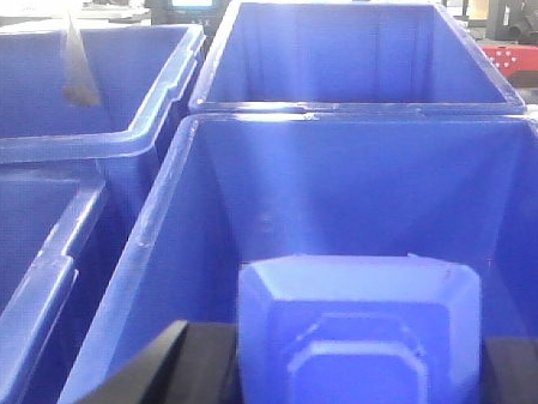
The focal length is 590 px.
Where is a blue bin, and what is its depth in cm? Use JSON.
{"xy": [283, 55], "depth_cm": 98.3}
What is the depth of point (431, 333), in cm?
9.6
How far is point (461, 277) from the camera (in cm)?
10.0
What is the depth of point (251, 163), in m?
0.589
